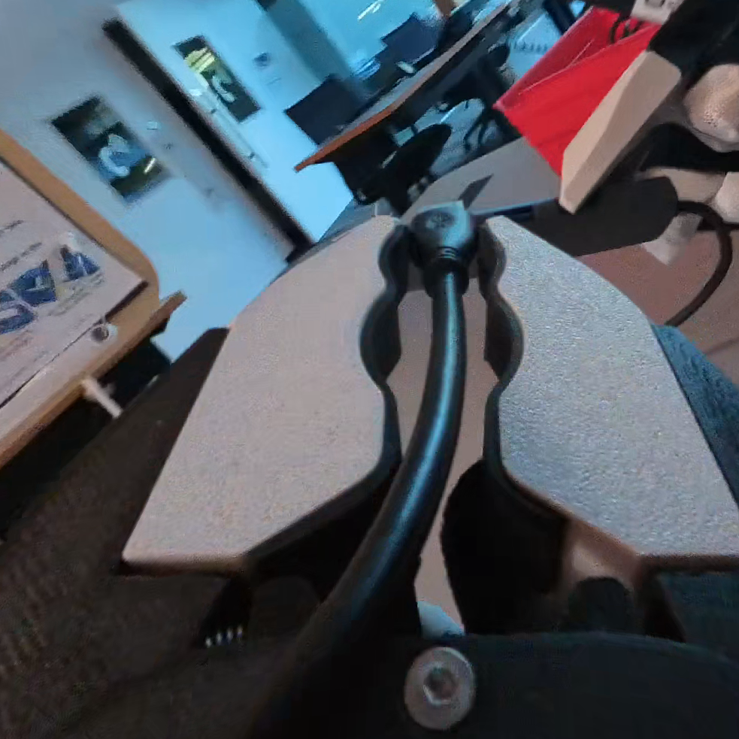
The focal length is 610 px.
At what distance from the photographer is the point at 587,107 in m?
0.445

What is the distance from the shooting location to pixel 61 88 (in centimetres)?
451.3

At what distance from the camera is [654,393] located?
0.260 feet

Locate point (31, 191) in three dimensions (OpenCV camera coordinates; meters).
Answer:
(-0.268, -0.150, 0.510)

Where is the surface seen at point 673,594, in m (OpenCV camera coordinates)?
(0.030, 0.022, 0.061)

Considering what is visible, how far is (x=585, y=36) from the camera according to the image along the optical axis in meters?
0.555

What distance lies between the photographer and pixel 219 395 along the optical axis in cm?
8.7

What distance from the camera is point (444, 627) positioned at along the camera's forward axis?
0.253 meters

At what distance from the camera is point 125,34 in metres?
4.777

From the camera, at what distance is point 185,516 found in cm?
7.4

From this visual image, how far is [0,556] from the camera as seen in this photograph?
7.3 cm
